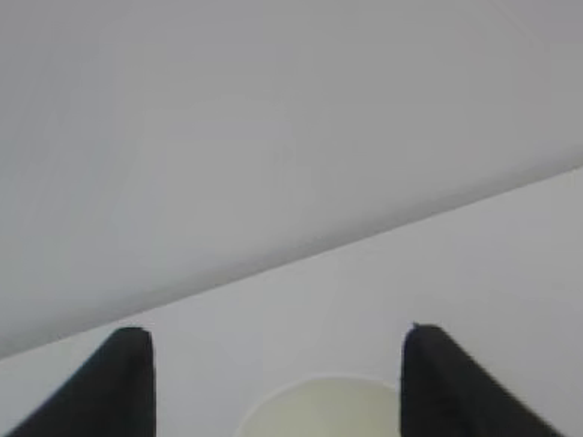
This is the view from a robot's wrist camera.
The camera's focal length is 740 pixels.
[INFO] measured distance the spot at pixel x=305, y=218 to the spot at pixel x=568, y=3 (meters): 0.261
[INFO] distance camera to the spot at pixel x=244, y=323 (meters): 0.576
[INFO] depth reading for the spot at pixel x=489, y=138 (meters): 0.618
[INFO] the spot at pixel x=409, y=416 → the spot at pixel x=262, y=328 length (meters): 0.461
